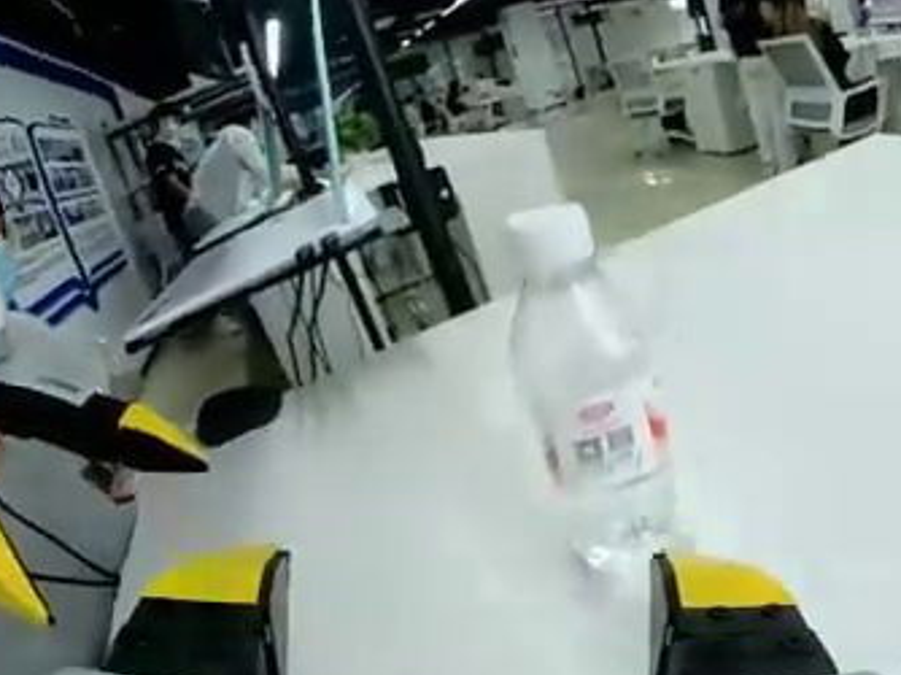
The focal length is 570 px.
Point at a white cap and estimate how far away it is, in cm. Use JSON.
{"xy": [554, 233], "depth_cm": 20.3}
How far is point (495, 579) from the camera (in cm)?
27.4
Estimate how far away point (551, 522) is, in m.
0.300
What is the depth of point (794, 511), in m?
0.241
